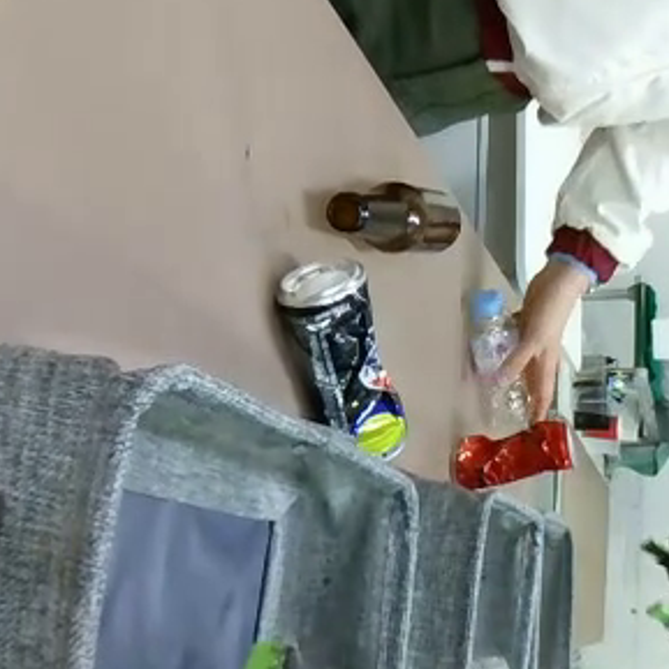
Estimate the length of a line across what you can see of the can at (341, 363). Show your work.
Actual size ≈ 4.5 cm
Edges: (309, 373), (378, 353)
Apparent size = √((378 - 309)² + (373 - 353)²) = 72 px
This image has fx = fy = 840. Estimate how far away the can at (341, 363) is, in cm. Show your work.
Depth = focal length · actual size / apparent size = 840 · 4.5 / 72 = 52.5 cm
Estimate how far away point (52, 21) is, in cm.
30.6
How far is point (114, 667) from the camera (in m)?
0.347
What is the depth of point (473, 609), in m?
0.519
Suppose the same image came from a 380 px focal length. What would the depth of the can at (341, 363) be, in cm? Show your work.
Depth = focal length · actual size / apparent size = 380 · 4.5 / 72 = 23.8 cm
